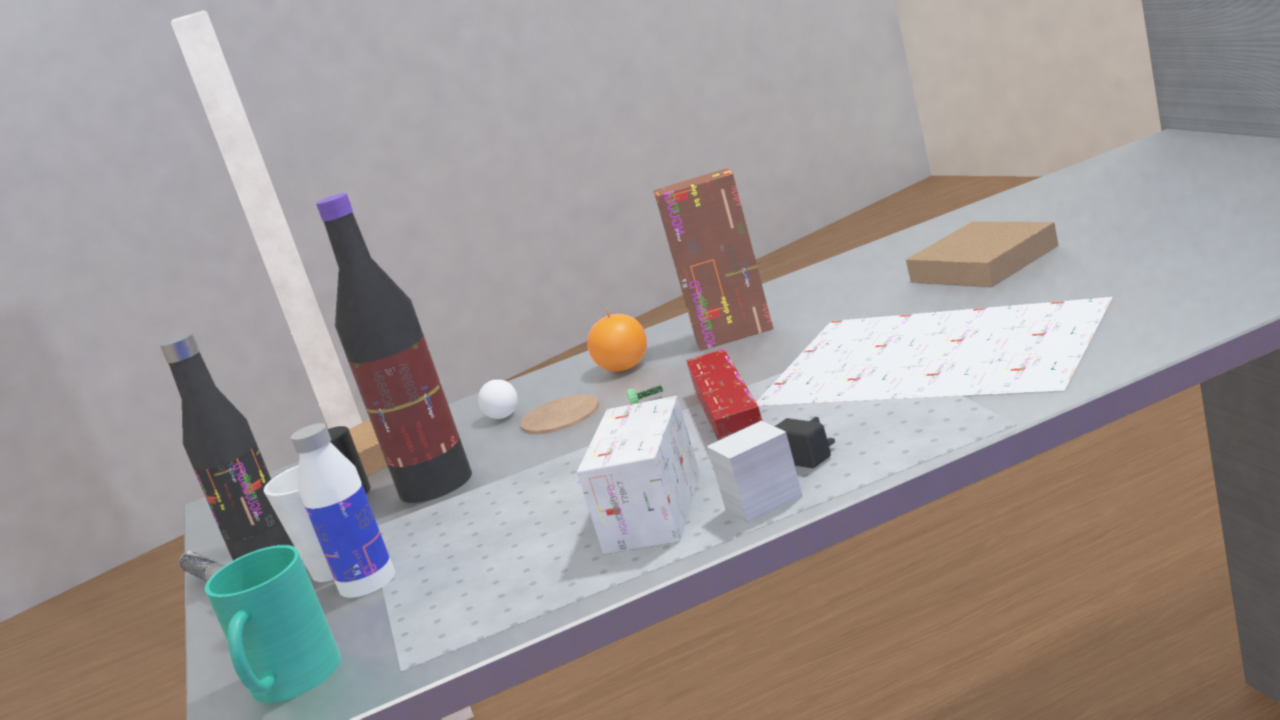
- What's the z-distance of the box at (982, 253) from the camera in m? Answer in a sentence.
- From the look of it, the box at (982, 253) is 1.41 m from the camera.
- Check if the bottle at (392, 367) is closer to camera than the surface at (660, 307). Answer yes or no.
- yes
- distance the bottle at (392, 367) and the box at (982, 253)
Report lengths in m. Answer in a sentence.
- The straight-line distance between the bottle at (392, 367) and the box at (982, 253) is 0.64 m.
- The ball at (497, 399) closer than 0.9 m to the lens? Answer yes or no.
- no
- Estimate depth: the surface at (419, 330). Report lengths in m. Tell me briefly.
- The surface at (419, 330) sits 1.25 m from the camera.
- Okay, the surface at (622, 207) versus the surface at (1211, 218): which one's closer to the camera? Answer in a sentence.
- Of the two, the surface at (622, 207) and the surface at (1211, 218), the one nearest the camera is the surface at (1211, 218).
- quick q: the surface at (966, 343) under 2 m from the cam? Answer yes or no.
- yes
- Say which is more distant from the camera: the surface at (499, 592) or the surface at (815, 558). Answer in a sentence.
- Of the two, the surface at (499, 592) and the surface at (815, 558), the farther is the surface at (815, 558).
